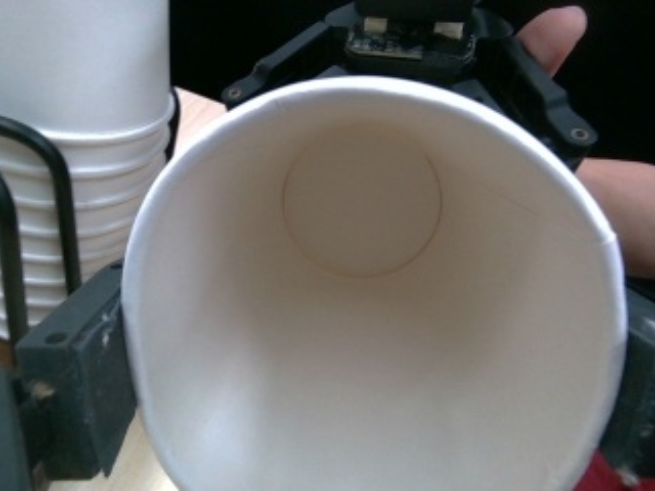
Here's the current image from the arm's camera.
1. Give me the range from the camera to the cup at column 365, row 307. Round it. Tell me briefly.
I'd estimate 14 cm.
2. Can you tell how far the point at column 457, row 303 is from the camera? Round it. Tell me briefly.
About 11 cm from the camera.
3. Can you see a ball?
no
